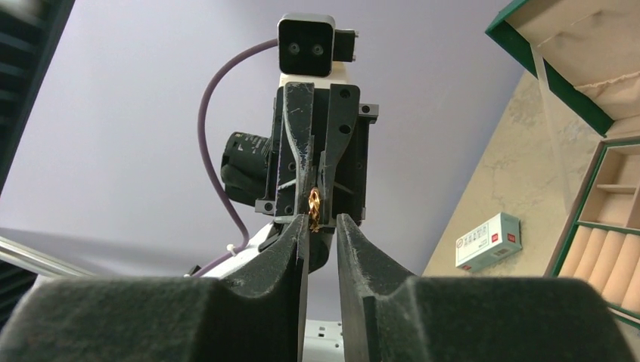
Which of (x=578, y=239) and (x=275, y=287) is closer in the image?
(x=275, y=287)

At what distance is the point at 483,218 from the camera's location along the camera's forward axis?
1.923ft

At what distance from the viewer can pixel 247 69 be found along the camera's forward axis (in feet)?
2.267

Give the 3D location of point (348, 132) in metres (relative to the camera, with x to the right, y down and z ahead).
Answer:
(0.019, -0.032, 0.217)

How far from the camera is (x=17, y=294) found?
283.6cm

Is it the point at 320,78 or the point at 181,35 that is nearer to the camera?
the point at 320,78

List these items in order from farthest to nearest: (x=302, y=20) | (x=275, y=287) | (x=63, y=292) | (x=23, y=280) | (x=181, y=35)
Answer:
(x=23, y=280)
(x=181, y=35)
(x=302, y=20)
(x=275, y=287)
(x=63, y=292)

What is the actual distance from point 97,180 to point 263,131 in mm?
383

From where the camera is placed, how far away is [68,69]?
689 mm

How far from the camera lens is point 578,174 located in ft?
1.380

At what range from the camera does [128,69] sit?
69.0 centimetres

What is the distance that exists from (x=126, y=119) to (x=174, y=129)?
0.338ft

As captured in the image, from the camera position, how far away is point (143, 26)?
678 mm

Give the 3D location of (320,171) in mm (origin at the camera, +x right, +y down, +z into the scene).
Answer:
(0, -5, 185)

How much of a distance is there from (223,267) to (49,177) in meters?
0.588

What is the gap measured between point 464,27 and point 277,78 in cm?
40.4

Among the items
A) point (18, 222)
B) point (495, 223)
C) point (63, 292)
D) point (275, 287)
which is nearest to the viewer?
point (63, 292)

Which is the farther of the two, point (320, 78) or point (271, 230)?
point (271, 230)

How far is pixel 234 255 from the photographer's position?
39.9 cm

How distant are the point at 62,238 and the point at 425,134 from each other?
84.6 cm

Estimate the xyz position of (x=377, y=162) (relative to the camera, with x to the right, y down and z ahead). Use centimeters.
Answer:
(12.4, -4.1, 71.4)

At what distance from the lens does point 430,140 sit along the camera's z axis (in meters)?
0.708

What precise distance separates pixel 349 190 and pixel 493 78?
2.036 ft
